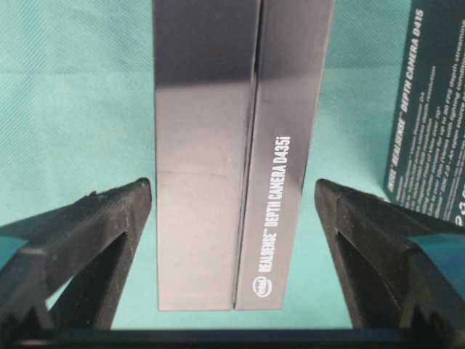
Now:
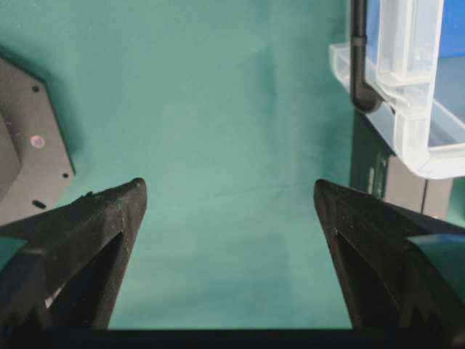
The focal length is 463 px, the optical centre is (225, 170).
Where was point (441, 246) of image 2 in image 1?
on the gripper
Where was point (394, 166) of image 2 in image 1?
out of view
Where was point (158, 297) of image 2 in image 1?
out of view
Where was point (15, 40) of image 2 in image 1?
out of view
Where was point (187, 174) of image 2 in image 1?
out of view
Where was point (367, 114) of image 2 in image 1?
out of view
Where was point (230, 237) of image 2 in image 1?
out of view
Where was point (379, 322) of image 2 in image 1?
on the gripper
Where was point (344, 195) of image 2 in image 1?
on the gripper
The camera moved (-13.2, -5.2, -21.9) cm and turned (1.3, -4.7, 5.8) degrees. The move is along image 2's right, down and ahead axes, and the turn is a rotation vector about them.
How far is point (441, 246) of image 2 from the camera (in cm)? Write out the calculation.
Same point in image 1: it moves with the camera, so can't triangulate
Depth by eye ≈ 9.6 cm
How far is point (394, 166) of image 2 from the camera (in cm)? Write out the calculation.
Same point in image 1: out of view, so can't triangulate
Depth by eye ≈ 33.8 cm
